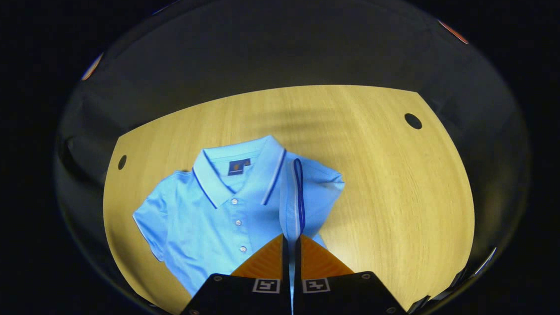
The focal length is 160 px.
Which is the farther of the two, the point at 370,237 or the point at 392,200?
the point at 392,200

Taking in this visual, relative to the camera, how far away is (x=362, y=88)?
360mm

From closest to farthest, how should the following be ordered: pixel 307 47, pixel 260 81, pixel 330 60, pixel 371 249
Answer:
1. pixel 371 249
2. pixel 307 47
3. pixel 330 60
4. pixel 260 81

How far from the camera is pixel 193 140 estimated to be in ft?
1.038

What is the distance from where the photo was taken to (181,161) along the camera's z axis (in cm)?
29.3

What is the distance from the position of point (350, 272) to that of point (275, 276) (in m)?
0.049

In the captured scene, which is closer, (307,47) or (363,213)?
(363,213)

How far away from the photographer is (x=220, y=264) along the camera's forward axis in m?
0.184

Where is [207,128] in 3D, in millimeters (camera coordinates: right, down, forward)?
(-163, -75, 329)

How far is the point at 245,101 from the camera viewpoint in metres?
0.361

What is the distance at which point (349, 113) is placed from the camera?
0.316 m

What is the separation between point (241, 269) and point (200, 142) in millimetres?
301

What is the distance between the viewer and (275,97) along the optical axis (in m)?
0.357

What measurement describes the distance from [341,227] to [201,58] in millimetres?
433

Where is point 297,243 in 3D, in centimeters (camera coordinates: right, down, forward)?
(1.4, 8.3, 11.7)

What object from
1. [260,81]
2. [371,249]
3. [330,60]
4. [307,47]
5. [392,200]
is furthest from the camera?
[260,81]

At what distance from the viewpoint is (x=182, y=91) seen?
31.4 cm

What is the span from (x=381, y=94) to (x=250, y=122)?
363mm

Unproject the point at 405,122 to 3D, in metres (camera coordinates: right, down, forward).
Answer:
(0.307, -0.106, 0.296)

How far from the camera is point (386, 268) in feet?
0.508

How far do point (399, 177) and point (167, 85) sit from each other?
0.556m

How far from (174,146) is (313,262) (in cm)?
37.3

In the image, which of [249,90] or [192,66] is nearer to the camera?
[192,66]
